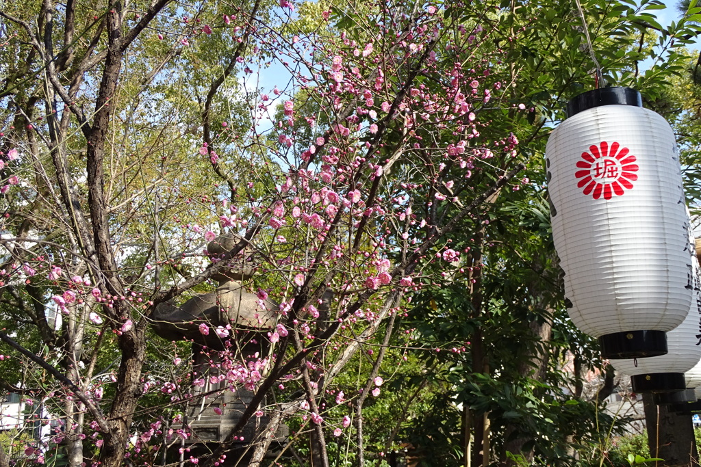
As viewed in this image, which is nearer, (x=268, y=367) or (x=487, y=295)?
(x=268, y=367)

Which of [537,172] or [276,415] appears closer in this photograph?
[276,415]

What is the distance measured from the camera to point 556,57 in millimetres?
4406

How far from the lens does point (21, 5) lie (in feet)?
21.4

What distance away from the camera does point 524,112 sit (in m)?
4.52

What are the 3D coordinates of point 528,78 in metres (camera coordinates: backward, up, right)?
(-4.74, 1.36, 1.57)

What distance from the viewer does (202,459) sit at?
450cm

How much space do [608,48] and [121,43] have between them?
3514 millimetres

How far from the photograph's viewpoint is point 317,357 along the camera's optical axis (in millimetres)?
3520

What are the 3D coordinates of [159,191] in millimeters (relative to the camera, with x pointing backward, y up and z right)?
(-5438, 420, -1918)

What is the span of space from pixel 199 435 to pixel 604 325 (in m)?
3.05

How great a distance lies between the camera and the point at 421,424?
556 cm

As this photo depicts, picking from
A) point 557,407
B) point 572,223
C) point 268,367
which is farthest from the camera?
point 557,407

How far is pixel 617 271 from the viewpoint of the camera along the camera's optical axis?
8.35ft

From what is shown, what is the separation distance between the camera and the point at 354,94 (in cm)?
337

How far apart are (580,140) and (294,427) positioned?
663 centimetres

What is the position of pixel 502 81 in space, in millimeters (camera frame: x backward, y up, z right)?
(-5098, 1434, 1430)

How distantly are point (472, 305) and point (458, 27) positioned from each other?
2624 millimetres

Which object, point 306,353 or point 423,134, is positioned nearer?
point 306,353

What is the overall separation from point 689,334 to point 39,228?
22.3 ft

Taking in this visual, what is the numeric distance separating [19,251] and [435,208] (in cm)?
297

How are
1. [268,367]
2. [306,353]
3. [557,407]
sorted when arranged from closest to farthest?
[306,353] < [268,367] < [557,407]

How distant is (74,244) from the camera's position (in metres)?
3.41
